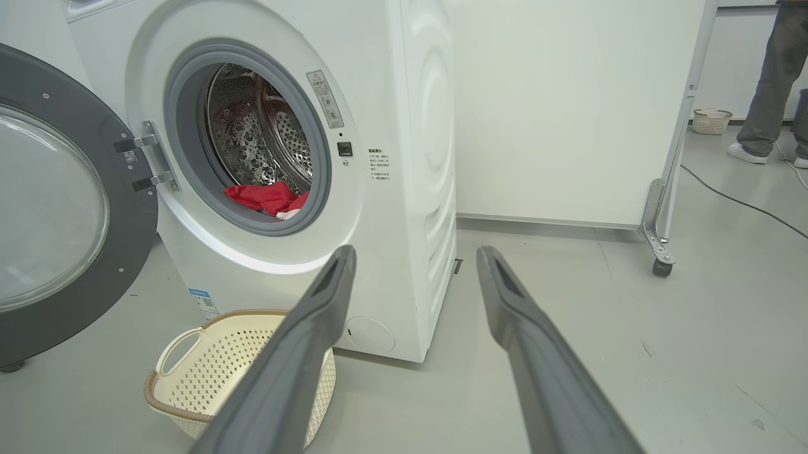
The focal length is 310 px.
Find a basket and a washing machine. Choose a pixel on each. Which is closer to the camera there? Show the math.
Basket: pixel (186, 391), depth ≈ 55.5 cm
Washing machine: pixel (276, 123), depth ≈ 81.9 cm
Comparison: 55.5 < 81.9
Closer to the camera: basket
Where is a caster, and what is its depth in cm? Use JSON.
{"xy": [660, 268], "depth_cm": 83.5}
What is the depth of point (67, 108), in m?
0.449
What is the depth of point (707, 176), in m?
1.446
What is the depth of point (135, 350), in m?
0.779
